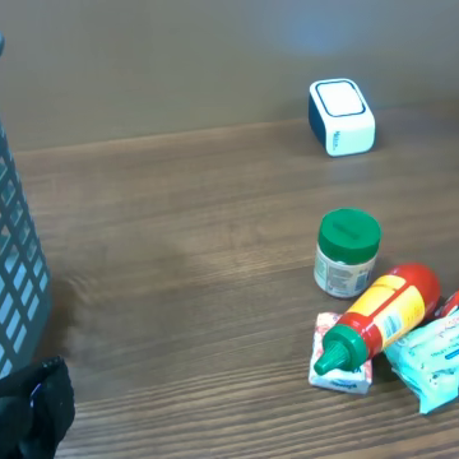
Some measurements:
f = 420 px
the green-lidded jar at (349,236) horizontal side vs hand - Right
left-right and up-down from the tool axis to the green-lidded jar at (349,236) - Right 3.2 inches, then down 5.0 inches
